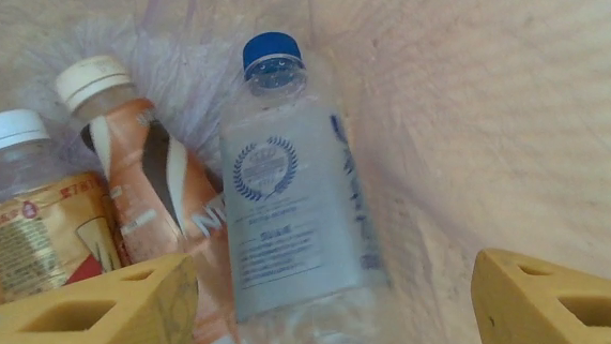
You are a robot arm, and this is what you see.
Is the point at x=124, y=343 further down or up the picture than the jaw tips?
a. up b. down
b
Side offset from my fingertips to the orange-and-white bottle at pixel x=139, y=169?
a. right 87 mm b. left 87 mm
b
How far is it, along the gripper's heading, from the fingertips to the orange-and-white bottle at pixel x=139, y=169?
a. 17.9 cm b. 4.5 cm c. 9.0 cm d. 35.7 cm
c
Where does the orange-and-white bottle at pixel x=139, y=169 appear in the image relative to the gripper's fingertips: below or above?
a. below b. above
b
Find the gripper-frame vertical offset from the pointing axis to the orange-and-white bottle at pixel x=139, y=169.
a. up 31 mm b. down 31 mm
b
